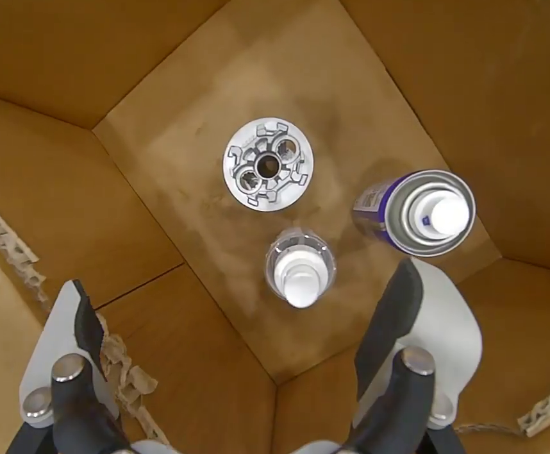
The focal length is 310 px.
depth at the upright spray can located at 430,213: 6 inches
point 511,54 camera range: 5 inches
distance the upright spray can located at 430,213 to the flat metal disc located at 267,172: 4 inches
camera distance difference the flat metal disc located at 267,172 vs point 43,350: 5 inches
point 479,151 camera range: 8 inches
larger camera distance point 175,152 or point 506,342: Point 175,152
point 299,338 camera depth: 11 inches
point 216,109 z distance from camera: 10 inches
